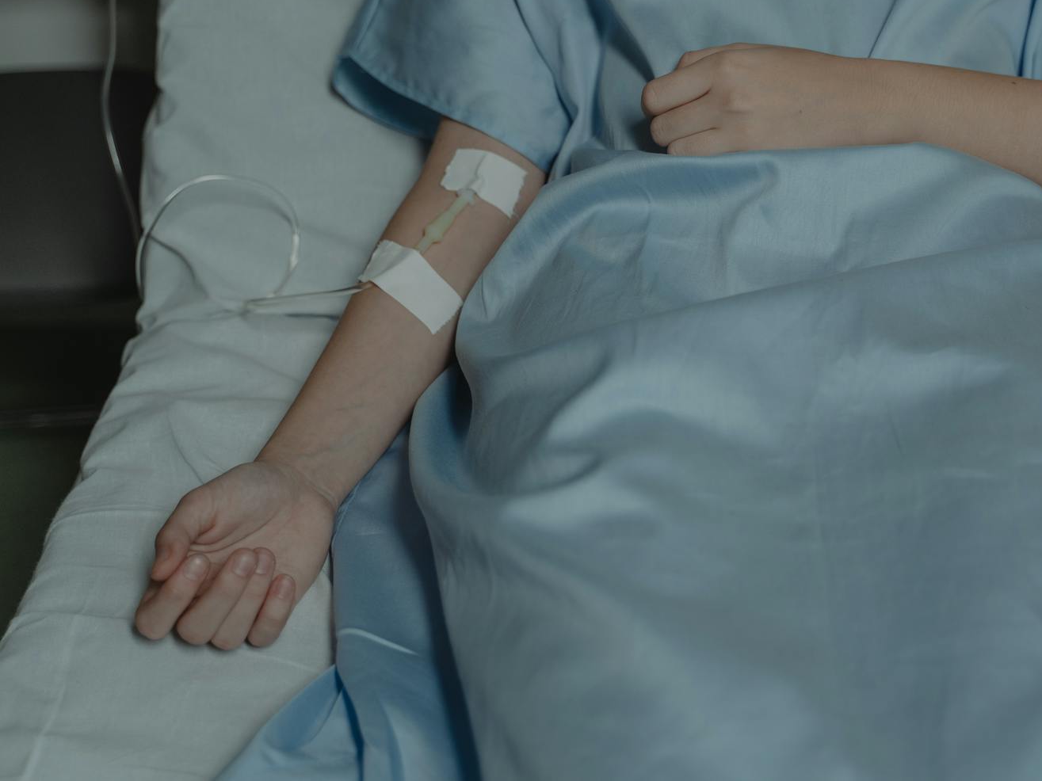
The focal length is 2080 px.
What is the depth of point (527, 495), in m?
0.992
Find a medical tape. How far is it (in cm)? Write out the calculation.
Location: (411, 283)
Opposite edges: (372, 251), (453, 315)
Span in the image = √((453 - 372)² + (315 - 251)²) = 103 px
Physical span ≈ 6.0 cm
Depth = focal length · physical span / span in the image = 2080 · 6.0 / 103 = 121.2 cm
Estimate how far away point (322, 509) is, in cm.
114.1
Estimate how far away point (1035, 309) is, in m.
1.072
